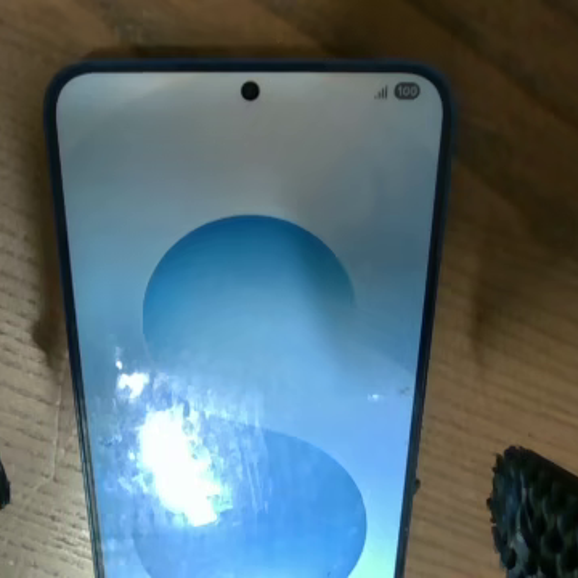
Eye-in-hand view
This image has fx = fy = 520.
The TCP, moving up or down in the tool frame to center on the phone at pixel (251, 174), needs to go 5 cm up.
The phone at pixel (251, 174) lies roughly 6 cm from the fingertips.
